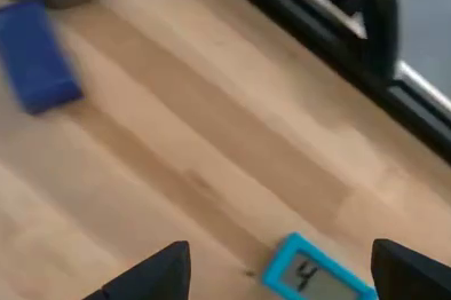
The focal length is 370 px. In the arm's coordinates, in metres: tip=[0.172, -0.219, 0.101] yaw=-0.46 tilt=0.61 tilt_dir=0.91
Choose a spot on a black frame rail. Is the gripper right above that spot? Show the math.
Black frame rail: pixel (436, 120)
Going straight down, the gripper lands at: (245, 266)
Offset right in the image ≈ 0.122 m
Offset up in the image ≈ 0.093 m
Image right, in the arm's axes = (cos(yaw), sin(yaw)) = (cos(-0.46), sin(-0.46)) = (0.896, -0.444)
Image up, in the arm's axes = (-sin(yaw), cos(yaw)) = (0.444, 0.896)
Move = offset right · image right + offset up · image up = 0.122 · (0.896, -0.444) + 0.093 · (0.444, 0.896) = (0.151, 0.029) m
Target = tip + move = (0.172, -0.219) + (0.151, 0.029) = (0.323, -0.190) m
Distance to move = √(0.151² + 0.029²) = 0.154 m
Lined up (within 0.02 m)? 0.154 ≥ 0.02, so no
